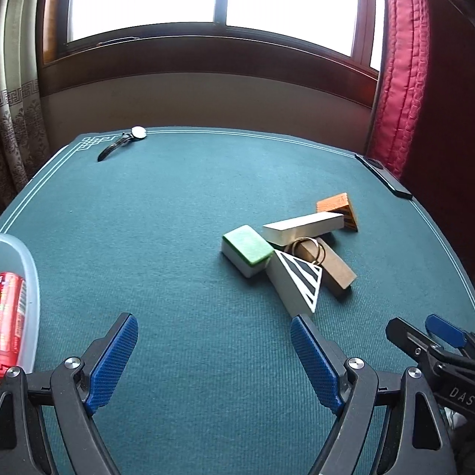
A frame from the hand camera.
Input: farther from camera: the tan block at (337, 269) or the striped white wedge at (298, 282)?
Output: tan block
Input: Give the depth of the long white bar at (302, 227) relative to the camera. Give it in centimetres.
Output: 19.7
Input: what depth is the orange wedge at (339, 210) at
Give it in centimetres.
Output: 23.7
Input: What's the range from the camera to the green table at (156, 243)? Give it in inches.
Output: 8.3
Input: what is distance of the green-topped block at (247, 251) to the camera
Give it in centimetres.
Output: 18.2
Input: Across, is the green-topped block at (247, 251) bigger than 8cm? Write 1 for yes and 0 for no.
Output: 0
